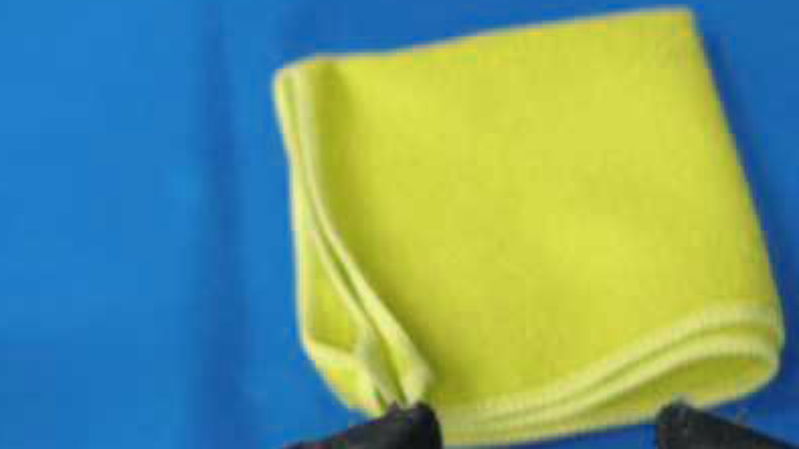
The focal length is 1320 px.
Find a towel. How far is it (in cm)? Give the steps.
Pixel: (524, 219)
Opposite edges: (296, 269), (750, 201)
Apparent span = sqrt((750 - 296)^2 + (269 - 201)^2) = 459 px
Physical span ≈ 13.8 cm
Depth = focal length * physical span / apparent span = 1320 * 13.8 / 459 = 39.7 cm
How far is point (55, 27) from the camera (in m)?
0.482
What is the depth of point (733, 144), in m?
0.412
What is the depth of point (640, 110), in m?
0.416
